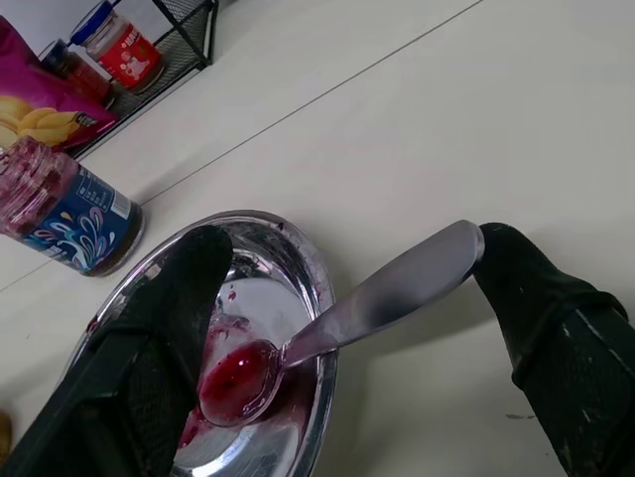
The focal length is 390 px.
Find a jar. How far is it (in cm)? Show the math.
Pixel: (58, 209)
Endpoints: (41, 252), (84, 168)
Size in pixels = √((84 − 41)² + (252 − 168)²) = 94 px
True size ≈ 5.7 cm
Depth = focal length × true size / size in pixels = 390 × 5.7 / 94 = 23.6 cm
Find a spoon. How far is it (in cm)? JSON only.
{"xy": [239, 388], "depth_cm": 14.3}
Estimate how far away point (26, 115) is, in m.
0.41
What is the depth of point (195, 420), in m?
0.16
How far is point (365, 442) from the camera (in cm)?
11.6
